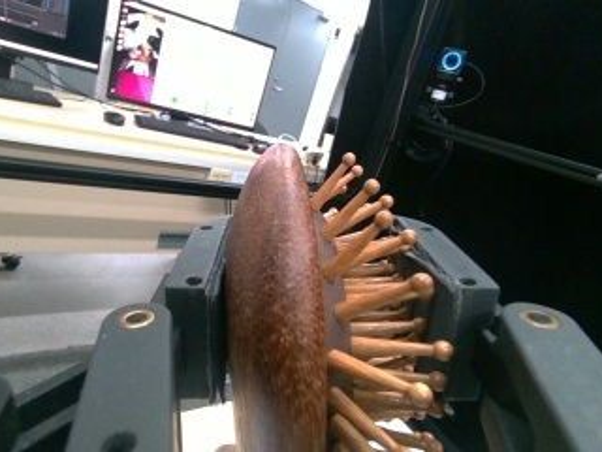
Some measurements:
What depth does the camera see the surface at (29, 66) at?

143 cm

Quick sanity check: the surface at (47, 366) more than 68 cm out from the camera? Answer yes or no.

yes

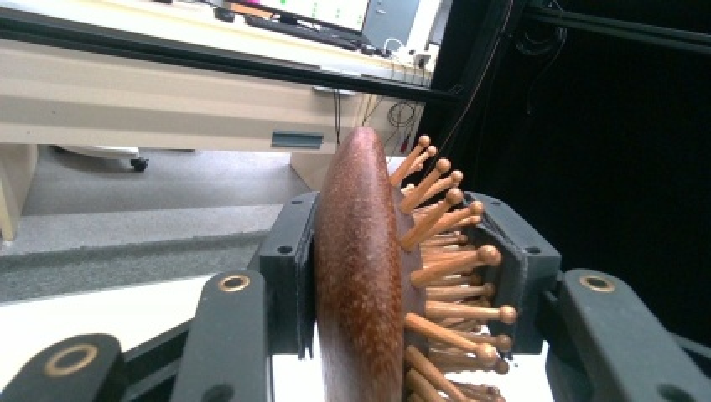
What depth does the camera see the surface at (222, 34) at?

108 cm

Quick sanity check: the surface at (599, 44) more than 270 cm out from the camera? Answer yes or no.

no

